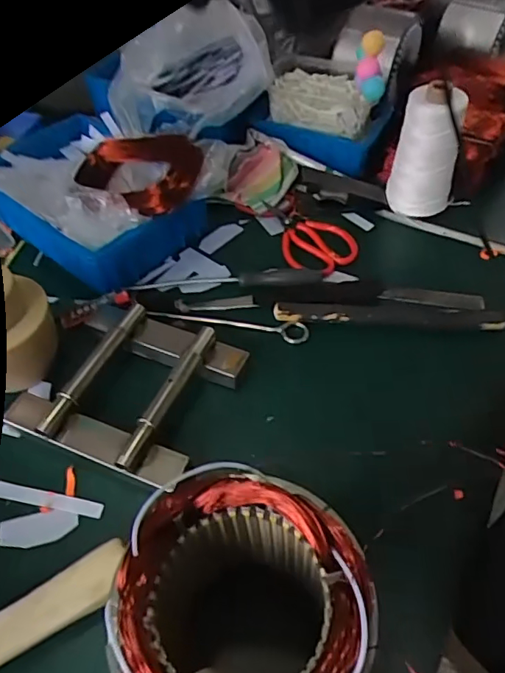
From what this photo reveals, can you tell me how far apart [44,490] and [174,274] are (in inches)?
11.91

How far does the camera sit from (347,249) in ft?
2.275

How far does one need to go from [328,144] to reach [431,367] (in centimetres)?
36.6

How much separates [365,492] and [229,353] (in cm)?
19.9

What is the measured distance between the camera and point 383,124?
0.812m

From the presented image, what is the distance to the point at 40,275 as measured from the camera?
2.240 feet

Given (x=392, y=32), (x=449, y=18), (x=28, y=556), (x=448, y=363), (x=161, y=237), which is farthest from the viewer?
(x=449, y=18)

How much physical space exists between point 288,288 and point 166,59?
0.405 m

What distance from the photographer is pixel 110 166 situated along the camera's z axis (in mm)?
691

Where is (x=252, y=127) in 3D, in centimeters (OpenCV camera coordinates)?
(0.1, -31.6, 80.5)

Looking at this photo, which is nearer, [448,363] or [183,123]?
[448,363]

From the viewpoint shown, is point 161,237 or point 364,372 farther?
point 161,237

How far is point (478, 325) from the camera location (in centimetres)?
62.0

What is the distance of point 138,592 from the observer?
1.044ft

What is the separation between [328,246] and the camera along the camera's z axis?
694 mm

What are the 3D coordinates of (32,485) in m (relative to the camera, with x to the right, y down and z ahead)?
(-0.212, 0.144, 0.514)

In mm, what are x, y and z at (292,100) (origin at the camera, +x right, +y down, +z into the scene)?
(56, -327, 740)

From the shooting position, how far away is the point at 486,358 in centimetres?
59.8

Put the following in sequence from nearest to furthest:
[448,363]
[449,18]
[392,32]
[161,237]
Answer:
[448,363], [161,237], [392,32], [449,18]

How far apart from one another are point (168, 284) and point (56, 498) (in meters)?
0.289

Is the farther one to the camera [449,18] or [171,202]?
[449,18]

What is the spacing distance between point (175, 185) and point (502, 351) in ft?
1.458

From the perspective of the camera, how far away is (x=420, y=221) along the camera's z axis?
0.733 m
